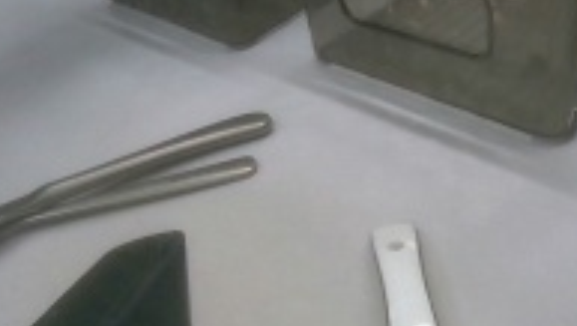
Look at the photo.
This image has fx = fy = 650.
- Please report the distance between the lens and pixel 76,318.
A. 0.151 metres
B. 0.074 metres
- B.
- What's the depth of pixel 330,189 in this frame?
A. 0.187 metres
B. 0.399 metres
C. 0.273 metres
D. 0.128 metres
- C.
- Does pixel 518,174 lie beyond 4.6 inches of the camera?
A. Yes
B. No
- A.
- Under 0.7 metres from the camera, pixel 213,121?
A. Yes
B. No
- A.
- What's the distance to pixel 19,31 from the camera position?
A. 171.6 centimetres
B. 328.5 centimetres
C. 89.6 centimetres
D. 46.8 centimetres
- D.
